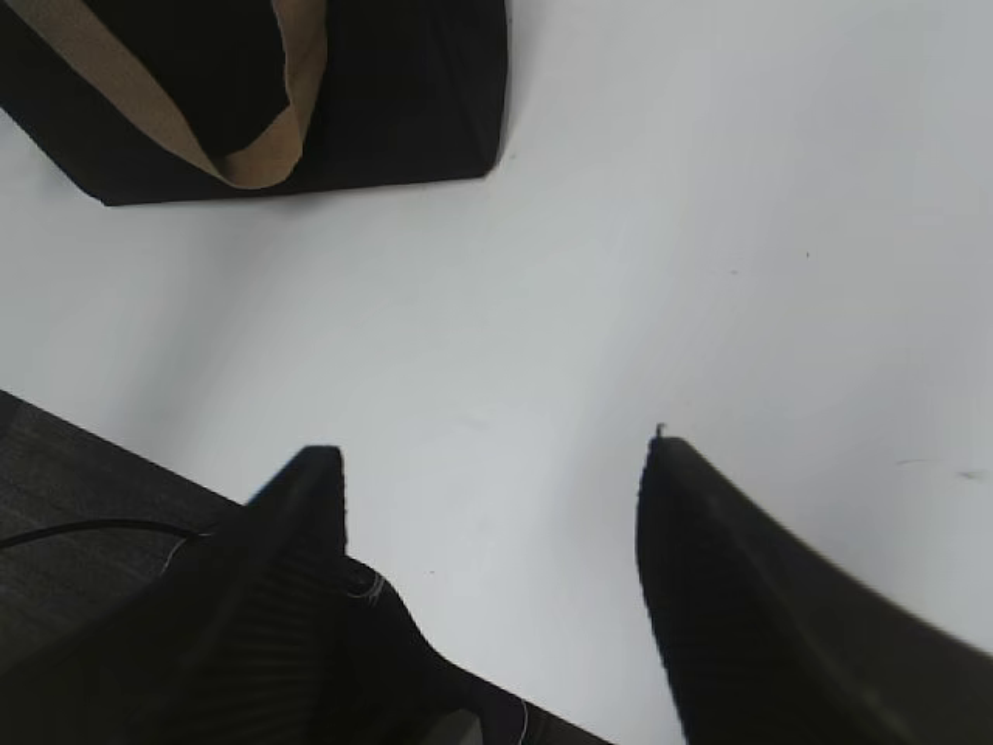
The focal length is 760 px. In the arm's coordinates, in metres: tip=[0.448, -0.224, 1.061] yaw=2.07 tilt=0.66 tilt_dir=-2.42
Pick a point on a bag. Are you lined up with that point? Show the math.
Bag: pixel (157, 104)
Spot straight below the gripper: (575, 509)
Offset right in the picture ≈ -0.195 m
Offset up in the picture ≈ 0.198 m
Picture right, in the arm's axes = (cos(yaw), sin(yaw)) = (cos(2.07), sin(2.07)) = (-0.479, 0.878)
Picture up, in the arm's axes = (-sin(yaw), cos(yaw)) = (-0.878, -0.479)
Move = offset right × picture right + offset up × picture up = -0.195 × (-0.479, 0.878) + 0.198 × (-0.878, -0.479) = (-0.080, -0.266) m
New position = tip + move = (0.448, -0.224) + (-0.080, -0.266) = (0.368, -0.490) m
Length of the move = √((-0.080)² + (-0.266)²) = 0.278 m
Lined up (within 0.02 m)? 0.278 ≥ 0.02, so no
